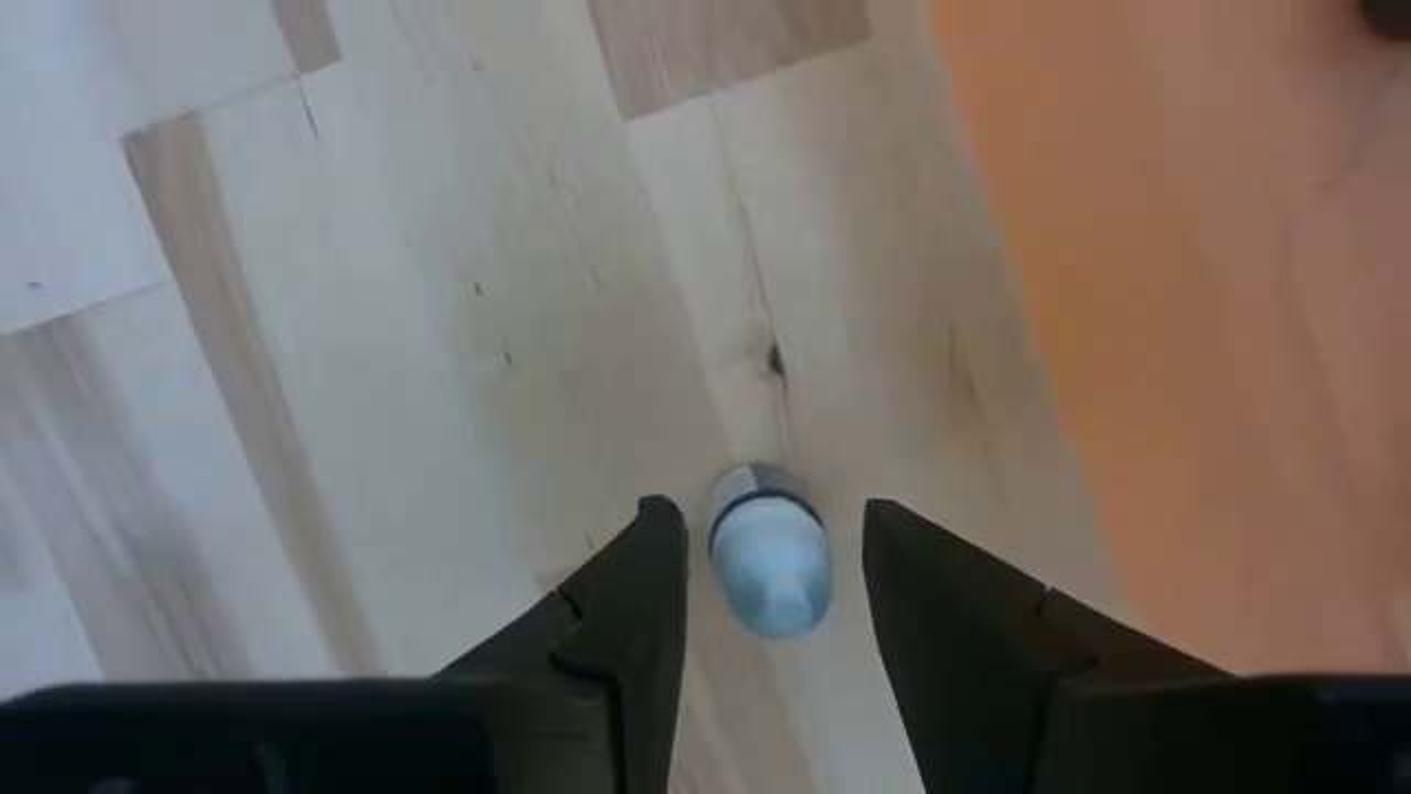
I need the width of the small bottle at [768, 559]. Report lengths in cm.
Approximately 1.9cm

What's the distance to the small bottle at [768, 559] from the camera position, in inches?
Approximately 4.2in

